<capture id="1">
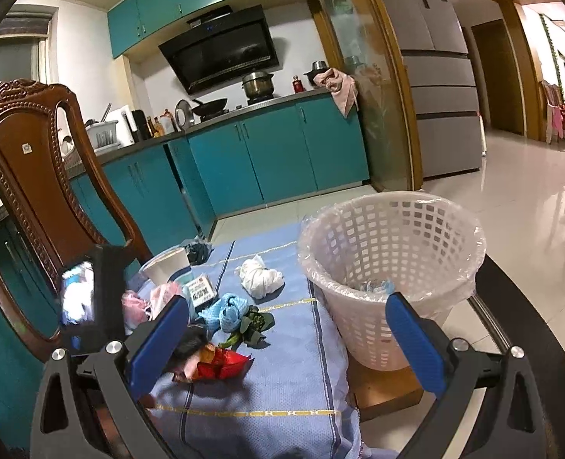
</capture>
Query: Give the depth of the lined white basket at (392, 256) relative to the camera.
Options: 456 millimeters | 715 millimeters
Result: 456 millimeters
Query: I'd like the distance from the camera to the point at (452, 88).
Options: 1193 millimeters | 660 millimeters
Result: 1193 millimeters
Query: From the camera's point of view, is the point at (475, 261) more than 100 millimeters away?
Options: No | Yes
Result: Yes
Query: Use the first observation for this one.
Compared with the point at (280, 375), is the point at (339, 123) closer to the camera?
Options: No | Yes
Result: No
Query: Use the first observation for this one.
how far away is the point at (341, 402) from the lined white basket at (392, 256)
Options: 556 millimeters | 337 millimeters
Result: 337 millimeters
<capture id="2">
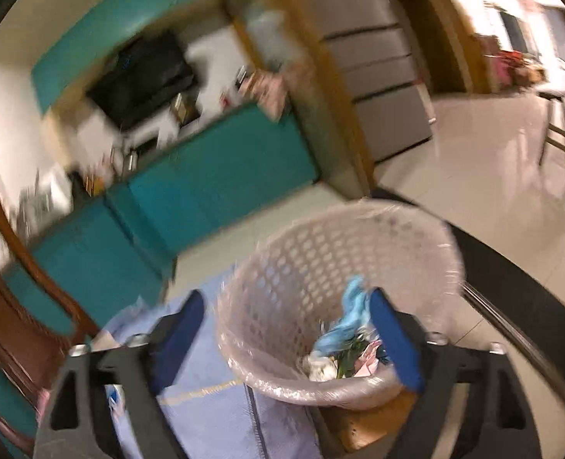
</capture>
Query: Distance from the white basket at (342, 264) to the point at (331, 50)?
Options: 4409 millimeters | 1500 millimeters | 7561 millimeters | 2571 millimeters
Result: 1500 millimeters
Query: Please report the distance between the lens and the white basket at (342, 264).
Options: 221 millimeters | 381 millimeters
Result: 381 millimeters
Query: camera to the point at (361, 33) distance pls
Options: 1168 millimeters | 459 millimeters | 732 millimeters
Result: 1168 millimeters
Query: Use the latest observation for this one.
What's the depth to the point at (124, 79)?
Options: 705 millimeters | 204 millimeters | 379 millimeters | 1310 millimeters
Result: 1310 millimeters
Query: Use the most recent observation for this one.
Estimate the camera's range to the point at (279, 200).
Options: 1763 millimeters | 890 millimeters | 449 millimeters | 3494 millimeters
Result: 1763 millimeters
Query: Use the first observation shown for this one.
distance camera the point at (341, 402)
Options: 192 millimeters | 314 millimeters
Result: 192 millimeters
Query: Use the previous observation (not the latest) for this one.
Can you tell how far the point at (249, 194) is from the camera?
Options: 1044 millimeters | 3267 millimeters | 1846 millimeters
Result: 1846 millimeters
